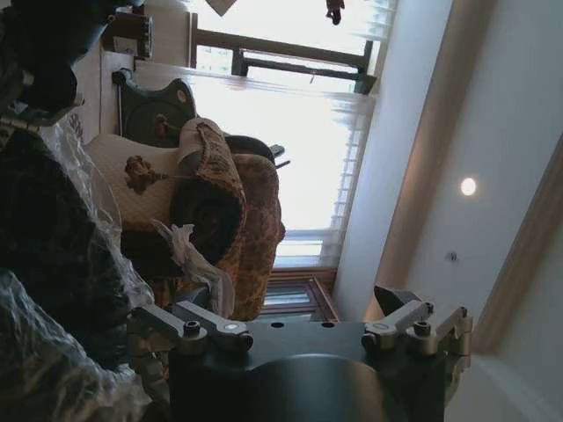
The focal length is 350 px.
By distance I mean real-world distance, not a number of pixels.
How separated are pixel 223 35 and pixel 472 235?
2550 mm

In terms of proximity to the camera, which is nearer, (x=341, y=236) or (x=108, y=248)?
(x=108, y=248)

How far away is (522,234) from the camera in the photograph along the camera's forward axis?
1974mm

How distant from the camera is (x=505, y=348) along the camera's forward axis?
7.562ft

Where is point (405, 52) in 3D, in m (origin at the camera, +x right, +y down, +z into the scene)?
(1.098, -1.389, 2.937)

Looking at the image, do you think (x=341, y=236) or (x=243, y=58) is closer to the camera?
(x=243, y=58)

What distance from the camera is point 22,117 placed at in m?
0.236

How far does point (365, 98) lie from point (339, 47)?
1.776 feet

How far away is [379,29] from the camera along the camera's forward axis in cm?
308.4

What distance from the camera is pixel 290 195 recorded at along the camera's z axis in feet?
12.066

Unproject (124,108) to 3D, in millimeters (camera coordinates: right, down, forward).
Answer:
(-1086, -749, 2437)

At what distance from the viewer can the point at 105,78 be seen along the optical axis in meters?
2.021

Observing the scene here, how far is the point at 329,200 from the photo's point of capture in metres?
3.797

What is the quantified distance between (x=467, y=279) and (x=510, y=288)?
305 millimetres

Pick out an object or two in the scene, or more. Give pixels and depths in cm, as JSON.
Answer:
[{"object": "black bin", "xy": [53, 229], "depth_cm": 27.5}]

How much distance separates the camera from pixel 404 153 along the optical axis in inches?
114.58

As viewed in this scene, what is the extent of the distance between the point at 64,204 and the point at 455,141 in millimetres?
2784
